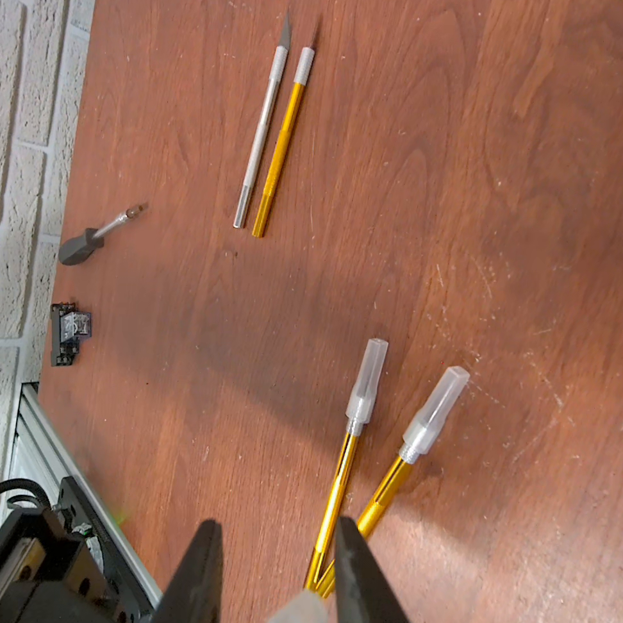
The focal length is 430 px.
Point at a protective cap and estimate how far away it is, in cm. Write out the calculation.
Pixel: (430, 420)
Endpoints: (405, 460), (462, 368)
Size in pixels = sqrt((462 - 405)**2 + (460 - 368)**2) = 108 px
Physical size ~ 4.9 cm
Depth = focal length * physical size / size in pixels = 430 * 4.9 / 108 = 19.5 cm
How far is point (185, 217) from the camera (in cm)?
36.0
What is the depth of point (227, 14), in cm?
33.5
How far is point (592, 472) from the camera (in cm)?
15.7
